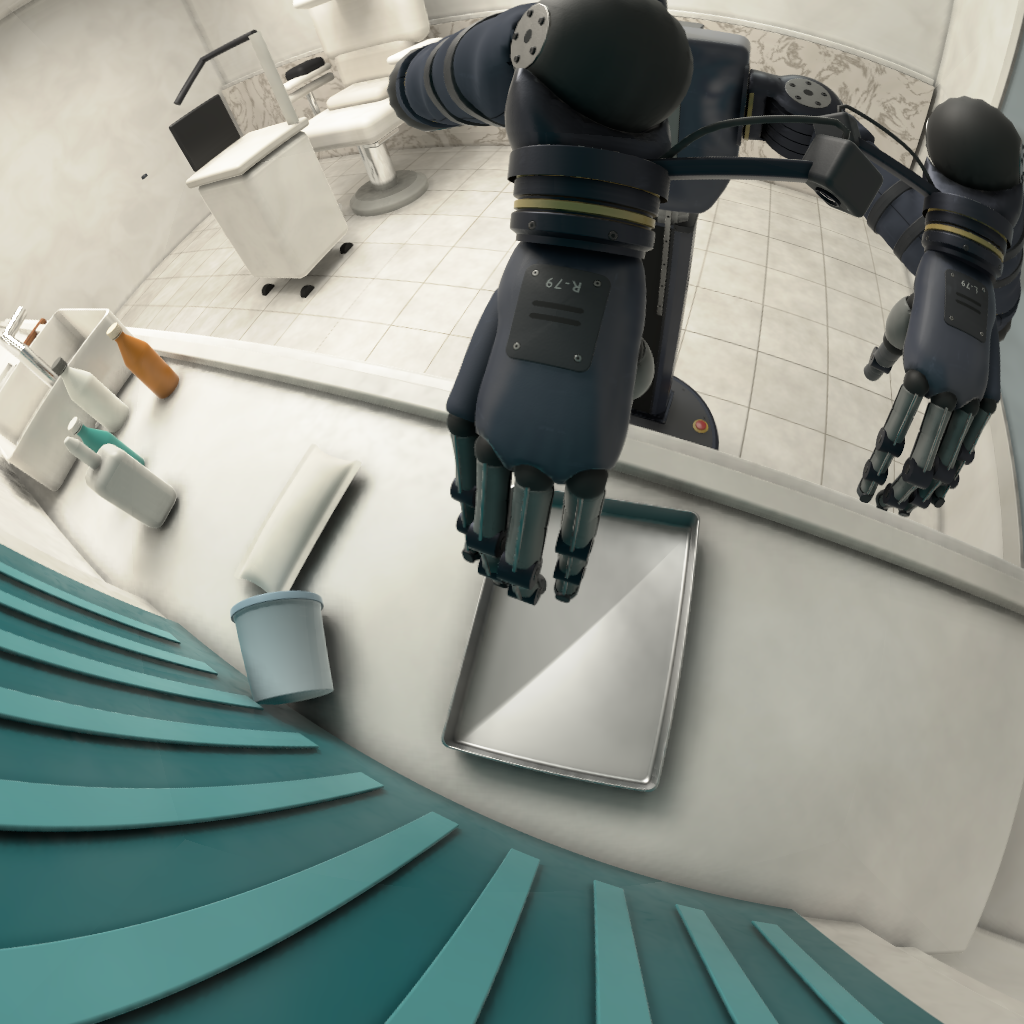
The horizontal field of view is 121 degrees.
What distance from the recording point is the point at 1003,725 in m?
0.351

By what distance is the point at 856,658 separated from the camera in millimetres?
442

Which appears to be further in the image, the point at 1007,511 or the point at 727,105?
the point at 1007,511

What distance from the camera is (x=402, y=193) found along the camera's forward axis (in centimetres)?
257.8

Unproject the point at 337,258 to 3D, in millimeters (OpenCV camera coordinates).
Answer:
(-1032, -1500, 2469)

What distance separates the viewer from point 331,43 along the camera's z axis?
1861 millimetres

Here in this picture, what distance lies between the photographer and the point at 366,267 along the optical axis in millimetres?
2363

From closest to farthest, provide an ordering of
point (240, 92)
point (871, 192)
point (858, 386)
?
point (871, 192)
point (858, 386)
point (240, 92)

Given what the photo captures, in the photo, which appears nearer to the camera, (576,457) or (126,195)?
(576,457)

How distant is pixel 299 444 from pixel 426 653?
1.258 feet

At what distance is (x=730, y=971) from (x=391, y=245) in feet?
9.835

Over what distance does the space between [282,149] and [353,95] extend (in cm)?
81.3

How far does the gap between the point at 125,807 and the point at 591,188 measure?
1.028ft

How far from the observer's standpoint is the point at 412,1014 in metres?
0.102

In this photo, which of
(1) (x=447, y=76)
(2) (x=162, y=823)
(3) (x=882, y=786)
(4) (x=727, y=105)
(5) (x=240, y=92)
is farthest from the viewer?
(5) (x=240, y=92)

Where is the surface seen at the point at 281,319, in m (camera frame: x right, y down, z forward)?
(-1.259, -1.051, 2.297)

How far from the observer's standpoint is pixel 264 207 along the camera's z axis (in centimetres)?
178.0

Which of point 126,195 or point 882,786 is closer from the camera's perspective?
point 882,786

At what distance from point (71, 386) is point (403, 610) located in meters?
0.859

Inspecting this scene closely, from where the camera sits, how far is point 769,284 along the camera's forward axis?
190.6 cm

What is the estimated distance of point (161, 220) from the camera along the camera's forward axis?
2.976 meters

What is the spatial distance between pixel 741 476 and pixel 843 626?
0.722 feet

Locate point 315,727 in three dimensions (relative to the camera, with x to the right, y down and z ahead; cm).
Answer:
(-22.8, 25.0, 49.1)
